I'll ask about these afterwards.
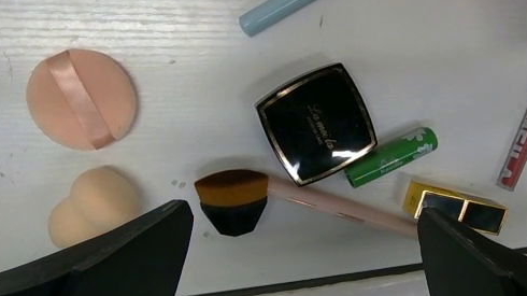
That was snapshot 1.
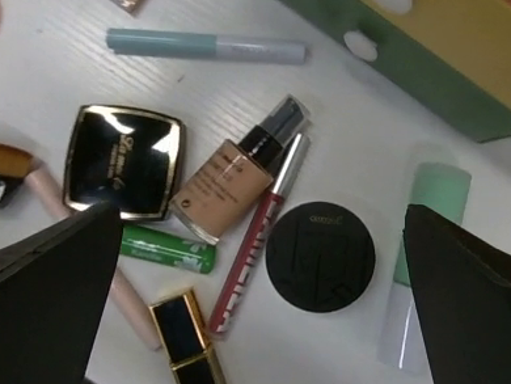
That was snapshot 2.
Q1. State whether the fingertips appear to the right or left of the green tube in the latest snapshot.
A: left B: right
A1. B: right

